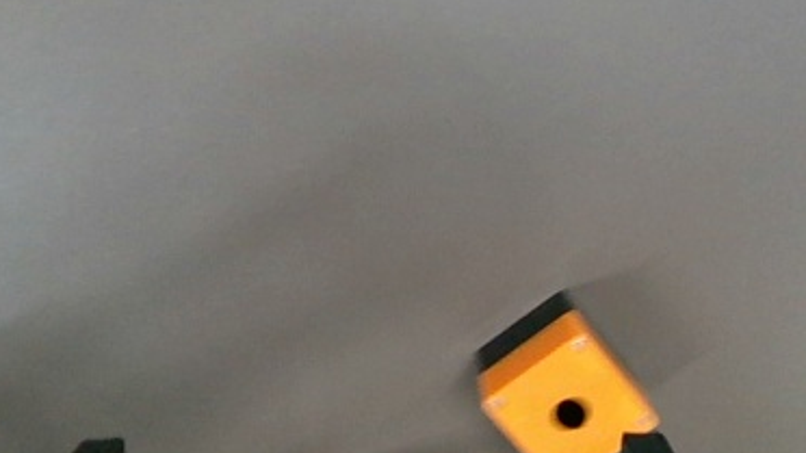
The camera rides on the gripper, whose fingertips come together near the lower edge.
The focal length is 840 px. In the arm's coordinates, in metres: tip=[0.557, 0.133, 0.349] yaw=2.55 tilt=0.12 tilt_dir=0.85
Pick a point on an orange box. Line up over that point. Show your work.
Orange box: at (557, 393)
Where the gripper would land: (414, 106)
Offset right in the picture ≈ 0.082 m
Offset up in the picture ≈ -0.160 m
Picture right, in the arm's axes = (cos(yaw), sin(yaw)) = (cos(2.55), sin(2.55)) = (-0.830, 0.558)
Picture up, in the arm's axes = (-sin(yaw), cos(yaw)) = (-0.558, -0.830)
Move = offset right × picture right + offset up × picture up = 0.082 × (-0.830, 0.558) + (-0.160) × (-0.558, -0.830) = (0.021, 0.179) m
Goal = tip + move = (0.557, 0.133) + (0.021, 0.179) = (0.578, 0.312) m
Length of the move = √(0.021² + 0.179²) = 0.180 m
Lined up to begin with (within 0.02 m)? 0.180 ≥ 0.02, so no
